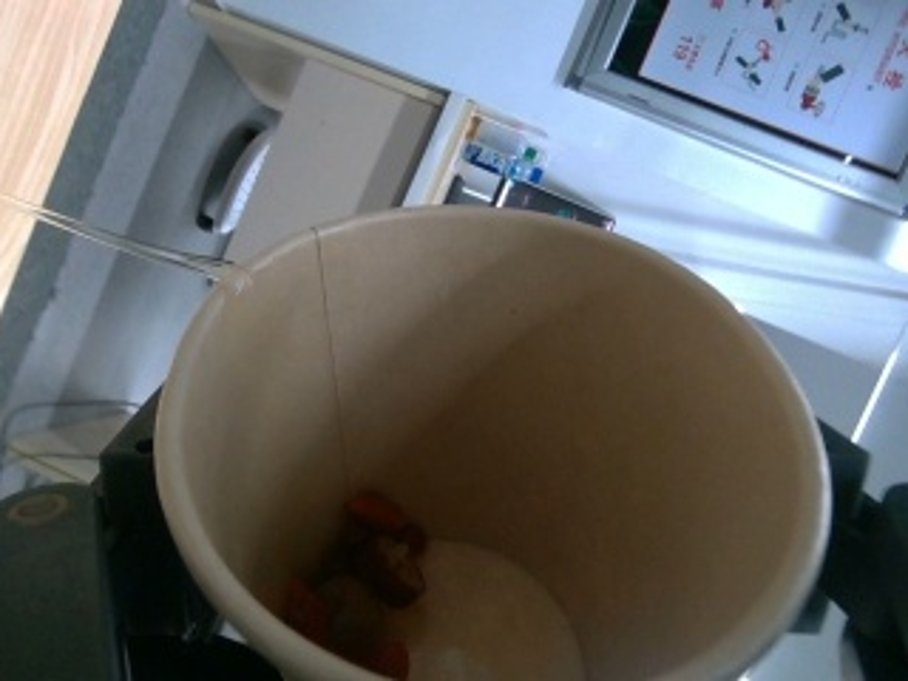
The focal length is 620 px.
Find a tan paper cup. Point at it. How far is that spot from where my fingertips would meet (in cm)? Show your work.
Where the fingertips would meet: pixel (447, 376), depth ≈ 11.2 cm
Tan paper cup: pixel (469, 361), depth ≈ 12.1 cm
Forward = object depth - fingertip depth = 12.1 - 11.2 = 0.9 cm
Right of the fingertips ≈ 0.5 cm
Down from the fingertips ≈ -0.2 cm
Distance = sqrt(forward^2 + right^2 + down^2) = sqrt(0.9^2 + 0.5^2 + (-0.2)^2) = 1.0 cm
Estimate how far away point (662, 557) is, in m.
0.09
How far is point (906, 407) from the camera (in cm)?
181.8
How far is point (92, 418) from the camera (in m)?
1.87
